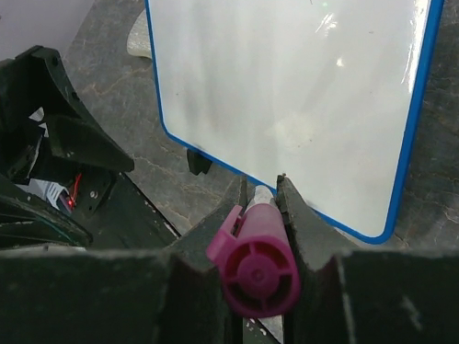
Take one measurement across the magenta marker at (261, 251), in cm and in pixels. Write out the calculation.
True size ≈ 1.5 cm
Edge pixels: (217, 265), (288, 244)
Apparent size = √((288 - 217)² + (265 - 244)²) = 74 px
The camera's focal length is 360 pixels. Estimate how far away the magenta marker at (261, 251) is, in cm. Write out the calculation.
Distance from the camera = focal length · true size / apparent size = 360 · 1.5 / 74 = 7.3 cm
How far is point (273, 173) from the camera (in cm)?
32.9
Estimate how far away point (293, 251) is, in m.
0.077
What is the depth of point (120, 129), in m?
0.534
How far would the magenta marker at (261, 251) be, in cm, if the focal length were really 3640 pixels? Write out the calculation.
Distance from the camera = focal length · true size / apparent size = 3640 · 1.5 / 74 = 73.8 cm
